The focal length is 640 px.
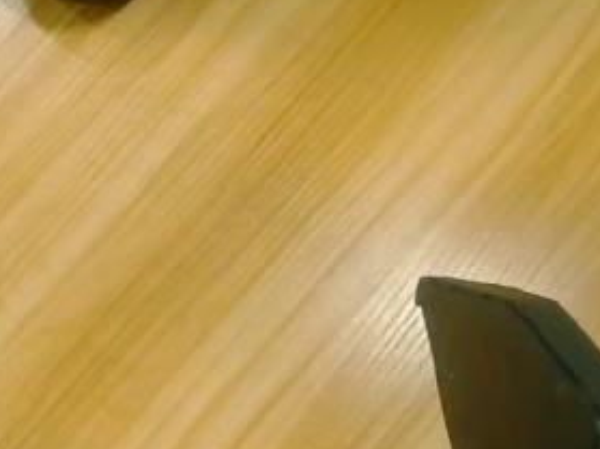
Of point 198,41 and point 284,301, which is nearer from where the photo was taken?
point 284,301

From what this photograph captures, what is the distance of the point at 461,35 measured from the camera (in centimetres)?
35.9

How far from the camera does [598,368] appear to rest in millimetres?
88

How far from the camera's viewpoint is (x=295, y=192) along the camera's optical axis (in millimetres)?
320

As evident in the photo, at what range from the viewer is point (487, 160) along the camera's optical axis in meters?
0.33

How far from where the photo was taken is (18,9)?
0.35 m

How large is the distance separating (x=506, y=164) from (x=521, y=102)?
3.3 centimetres

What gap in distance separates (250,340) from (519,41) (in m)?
0.20

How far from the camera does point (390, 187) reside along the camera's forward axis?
0.33 metres

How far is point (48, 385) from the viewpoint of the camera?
0.27 metres

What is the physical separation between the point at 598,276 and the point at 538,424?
0.25m

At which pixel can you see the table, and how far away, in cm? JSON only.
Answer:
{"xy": [334, 168], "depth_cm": 32.6}

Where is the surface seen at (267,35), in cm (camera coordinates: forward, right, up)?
(35.2, -1.8, 9.4)

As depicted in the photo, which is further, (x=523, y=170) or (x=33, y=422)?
(x=523, y=170)

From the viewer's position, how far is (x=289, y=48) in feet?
1.15

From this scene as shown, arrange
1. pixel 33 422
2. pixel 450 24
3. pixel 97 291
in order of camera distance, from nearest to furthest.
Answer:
pixel 33 422 < pixel 97 291 < pixel 450 24

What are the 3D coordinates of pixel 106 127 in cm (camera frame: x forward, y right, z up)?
(32.6, -9.7, 4.9)
